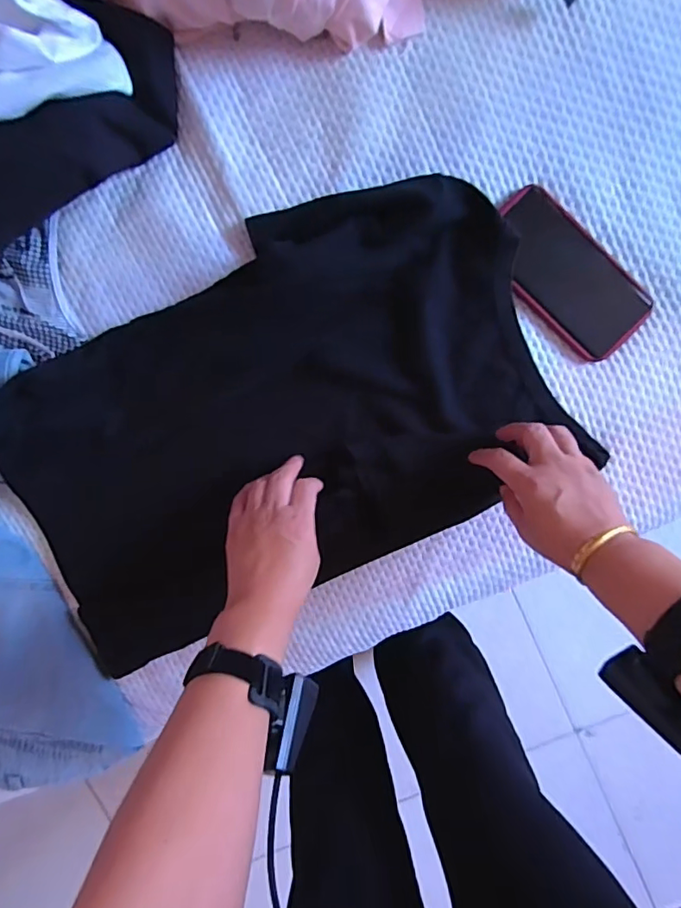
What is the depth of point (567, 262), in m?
0.480
